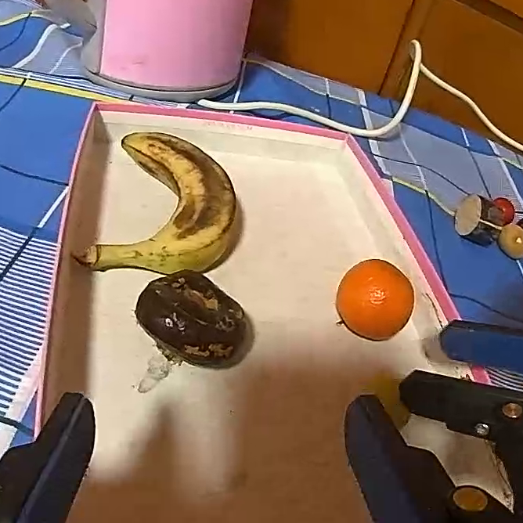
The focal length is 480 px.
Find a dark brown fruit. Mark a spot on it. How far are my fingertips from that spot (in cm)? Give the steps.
Where the fingertips would meet: pixel (216, 399), depth ≈ 13.1 cm
Dark brown fruit: pixel (184, 312), depth ≈ 18.5 cm
Forward = object depth - fingertip depth = 18.5 - 13.1 = 5.4 cm
Right of the fingertips ≈ -1.3 cm
Down from the fingertips ≈ -2.0 cm
Straight-line distance = √(forward² + right² + down²) = √(5.4² + (-1.3)² + (-2.0)²) = 5.9 cm
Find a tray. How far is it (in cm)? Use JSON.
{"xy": [219, 521], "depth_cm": 16.0}
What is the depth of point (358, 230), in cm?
30.3
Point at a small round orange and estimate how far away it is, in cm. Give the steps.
Location: (376, 294)
Edge pixels: (347, 327), (402, 272)
Apparent size = √((402 - 347)² + (327 - 272)²) = 78 px
Real size ≈ 3.8 cm
Distance from the camera = focal length · real size / apparent size = 480 · 3.8 / 78 = 23.4 cm
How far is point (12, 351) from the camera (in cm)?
19.3
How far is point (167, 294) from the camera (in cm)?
19.1
